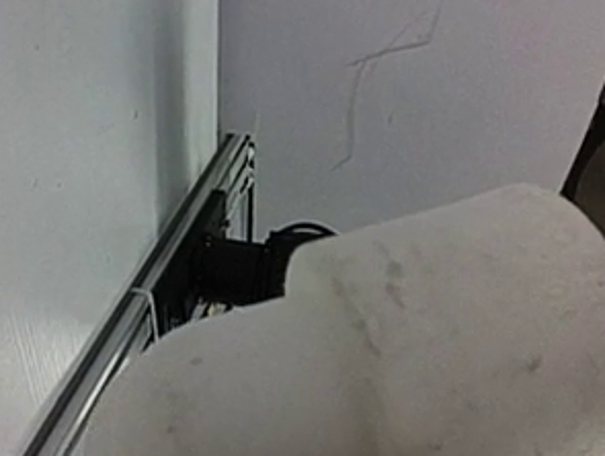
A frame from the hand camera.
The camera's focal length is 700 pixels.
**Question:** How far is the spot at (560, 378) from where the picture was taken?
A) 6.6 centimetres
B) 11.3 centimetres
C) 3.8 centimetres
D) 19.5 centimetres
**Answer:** A)

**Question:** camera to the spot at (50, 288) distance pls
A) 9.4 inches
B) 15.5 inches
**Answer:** B)

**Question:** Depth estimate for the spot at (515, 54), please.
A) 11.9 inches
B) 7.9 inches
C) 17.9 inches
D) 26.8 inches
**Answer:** D)

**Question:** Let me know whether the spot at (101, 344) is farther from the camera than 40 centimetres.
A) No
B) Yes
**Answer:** B)

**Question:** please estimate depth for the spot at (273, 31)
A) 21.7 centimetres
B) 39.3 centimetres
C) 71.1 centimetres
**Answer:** C)

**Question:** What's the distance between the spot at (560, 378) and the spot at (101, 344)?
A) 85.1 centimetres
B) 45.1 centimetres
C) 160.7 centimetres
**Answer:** B)

